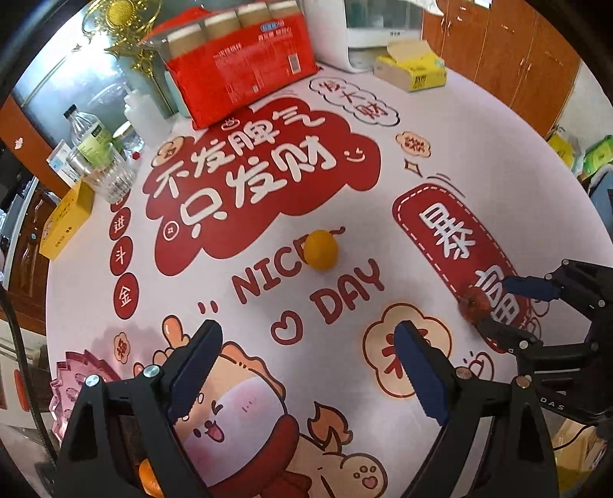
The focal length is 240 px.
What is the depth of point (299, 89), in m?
0.36
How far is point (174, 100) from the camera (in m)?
0.35
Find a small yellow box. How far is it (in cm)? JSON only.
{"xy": [407, 71], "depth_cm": 29.8}
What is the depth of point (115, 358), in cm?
20.5
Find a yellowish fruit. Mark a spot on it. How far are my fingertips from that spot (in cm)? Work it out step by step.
Where the fingertips would meet: pixel (304, 321), depth: about 13.1 cm
Yellowish fruit: pixel (320, 244), depth: about 20.2 cm
Forward = object depth - fingertip depth = 20.2 - 13.1 = 7.1 cm
Right of the fingertips: about 1.3 cm
Down from the fingertips: about -4.8 cm
Straight-line distance = sqrt(forward^2 + right^2 + down^2) = sqrt(7.1^2 + 1.3^2 + (-4.8)^2) = 8.7 cm
